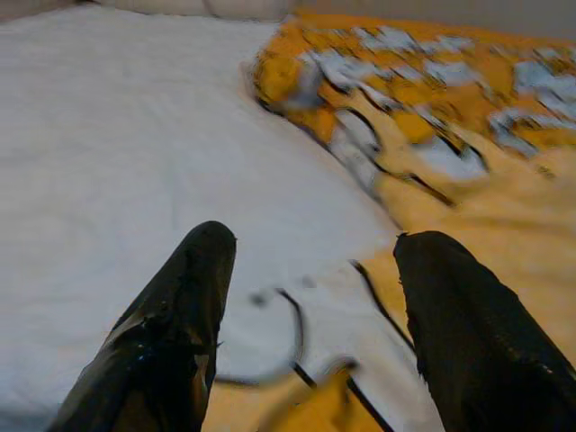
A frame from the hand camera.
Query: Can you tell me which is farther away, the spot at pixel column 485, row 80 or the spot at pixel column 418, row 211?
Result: spot at pixel column 485, row 80
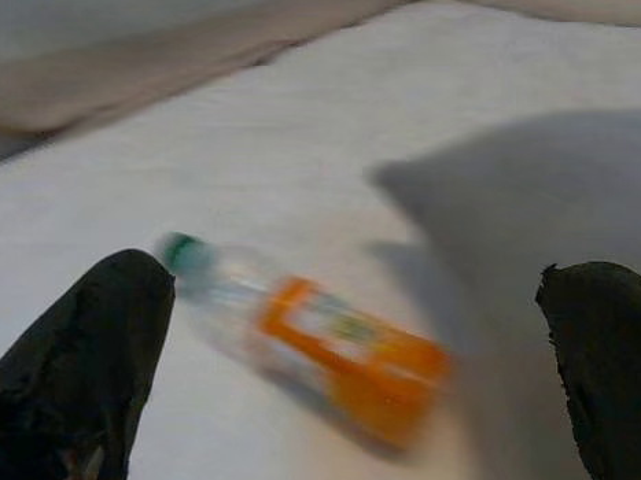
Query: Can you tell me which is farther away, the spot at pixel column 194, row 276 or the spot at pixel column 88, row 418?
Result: spot at pixel column 194, row 276
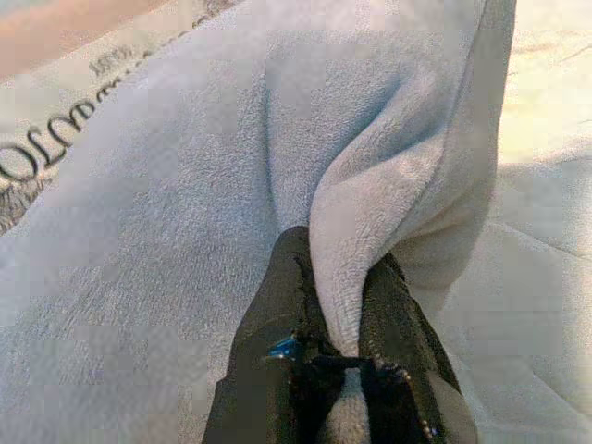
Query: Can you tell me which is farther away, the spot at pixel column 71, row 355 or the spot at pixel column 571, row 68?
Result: spot at pixel column 571, row 68
